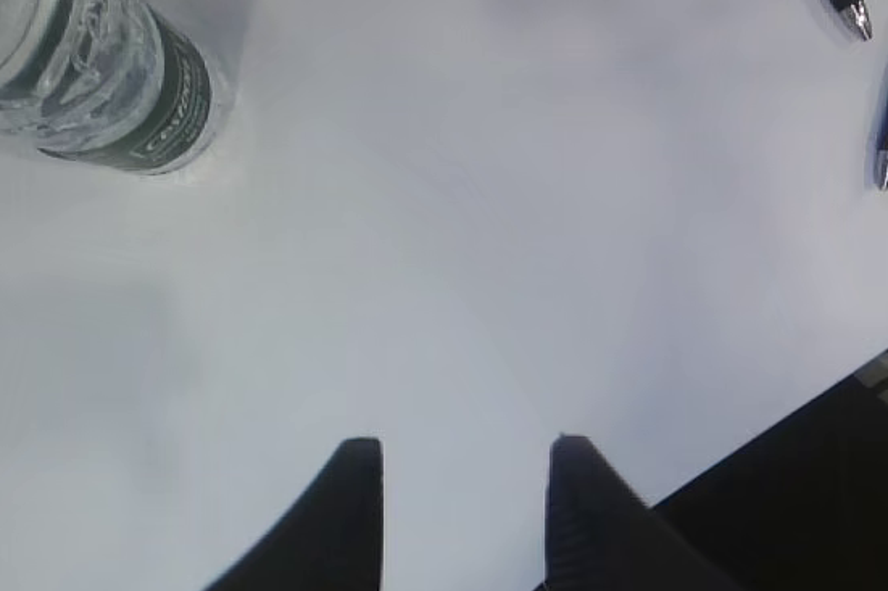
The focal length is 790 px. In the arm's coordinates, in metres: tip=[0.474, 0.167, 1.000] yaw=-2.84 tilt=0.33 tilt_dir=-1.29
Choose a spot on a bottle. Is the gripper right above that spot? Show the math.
Bottle: at (50, 47)
Spot straight below the gripper: (454, 336)
Gap right in the picture ≈ -0.108 m
Gap up in the picture ≈ 0.090 m
Picture right, in the arm's axes = (cos(yaw), sin(yaw)) = (cos(-2.84), sin(-2.84)) = (-0.955, -0.297)
Picture up, in the arm's axes = (-sin(yaw), cos(yaw)) = (0.297, -0.955)
Move = gap right × picture right + gap up × picture up = -0.108 × (-0.955, -0.297) + 0.090 × (0.297, -0.955) = (0.130, -0.054) m
Target = tip + move = (0.474, 0.167) + (0.130, -0.054) = (0.604, 0.113) m
Length of the move = √(0.130² + (-0.054)²) = 0.141 m
Lined up (within 0.02 m)? 0.141 ≥ 0.02, so no
